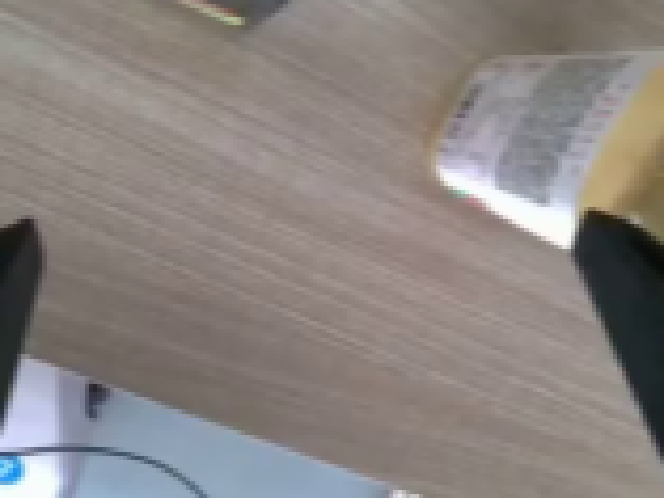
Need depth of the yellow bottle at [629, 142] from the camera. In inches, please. 7.5
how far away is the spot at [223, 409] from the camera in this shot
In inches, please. 12.0
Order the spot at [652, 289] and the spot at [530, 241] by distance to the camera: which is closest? spot at [652, 289]
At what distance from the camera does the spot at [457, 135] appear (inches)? 11.0
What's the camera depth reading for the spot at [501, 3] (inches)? 11.4
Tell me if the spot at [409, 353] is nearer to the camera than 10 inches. No
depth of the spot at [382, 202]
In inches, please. 11.8
